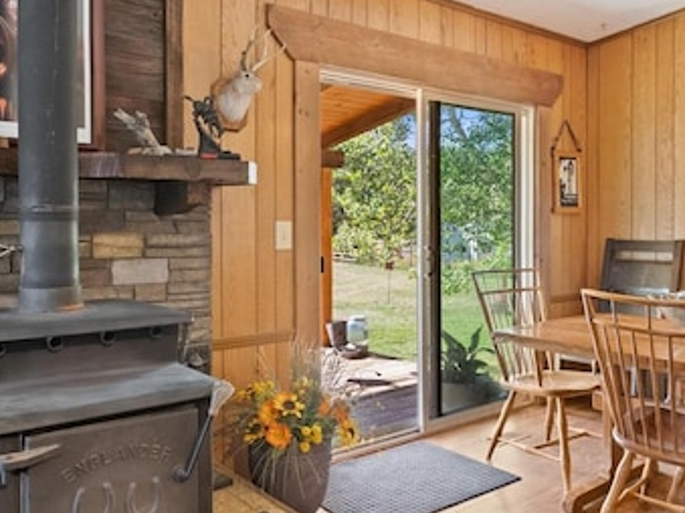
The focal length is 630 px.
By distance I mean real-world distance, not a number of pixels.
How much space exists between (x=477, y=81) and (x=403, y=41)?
26.1 inches

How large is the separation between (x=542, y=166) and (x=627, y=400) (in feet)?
7.38

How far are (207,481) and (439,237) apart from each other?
257 cm

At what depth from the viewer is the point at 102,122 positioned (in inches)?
87.6

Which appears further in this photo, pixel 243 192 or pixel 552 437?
pixel 552 437

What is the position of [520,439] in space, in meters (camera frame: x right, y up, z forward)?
(1.01, -1.05, 3.74)

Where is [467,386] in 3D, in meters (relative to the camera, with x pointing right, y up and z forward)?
(0.77, -0.81, 4.05)

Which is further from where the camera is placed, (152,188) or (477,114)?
(477,114)

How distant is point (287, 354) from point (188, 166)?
117cm

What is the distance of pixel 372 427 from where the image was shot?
3830mm

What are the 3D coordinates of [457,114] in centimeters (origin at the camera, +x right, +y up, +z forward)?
(69, 87, 393)

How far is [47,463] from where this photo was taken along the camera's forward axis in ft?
4.19

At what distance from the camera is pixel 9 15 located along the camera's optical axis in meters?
2.02

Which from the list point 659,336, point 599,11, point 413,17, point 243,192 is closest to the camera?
point 659,336

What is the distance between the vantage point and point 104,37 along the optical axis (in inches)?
88.7

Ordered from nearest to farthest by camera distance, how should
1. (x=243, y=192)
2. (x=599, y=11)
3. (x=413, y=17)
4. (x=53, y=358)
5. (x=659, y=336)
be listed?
(x=53, y=358), (x=659, y=336), (x=243, y=192), (x=413, y=17), (x=599, y=11)

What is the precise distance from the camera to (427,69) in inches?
141

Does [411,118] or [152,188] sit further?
[411,118]

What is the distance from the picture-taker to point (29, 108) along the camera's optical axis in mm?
1582

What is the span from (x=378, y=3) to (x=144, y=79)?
4.95 feet

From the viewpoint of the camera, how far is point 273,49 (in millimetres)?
2903

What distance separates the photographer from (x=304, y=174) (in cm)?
302

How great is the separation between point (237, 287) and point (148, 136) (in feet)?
2.79
